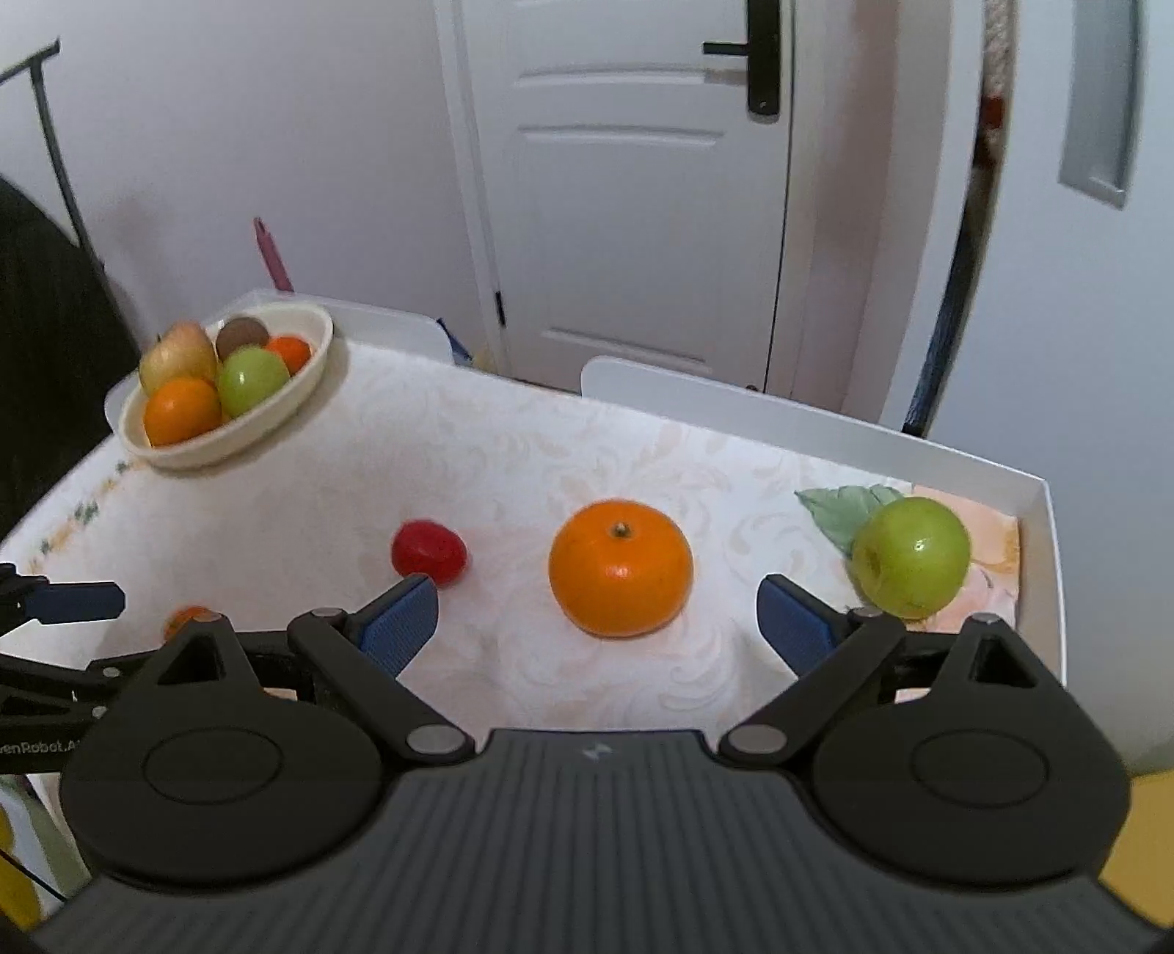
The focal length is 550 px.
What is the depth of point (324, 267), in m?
1.016
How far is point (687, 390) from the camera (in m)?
0.299
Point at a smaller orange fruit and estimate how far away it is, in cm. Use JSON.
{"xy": [290, 353], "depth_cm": 36.6}
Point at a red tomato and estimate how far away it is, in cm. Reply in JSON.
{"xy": [428, 552], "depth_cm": 23.4}
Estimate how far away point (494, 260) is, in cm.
142.9
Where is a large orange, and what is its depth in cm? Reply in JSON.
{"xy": [621, 578], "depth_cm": 20.0}
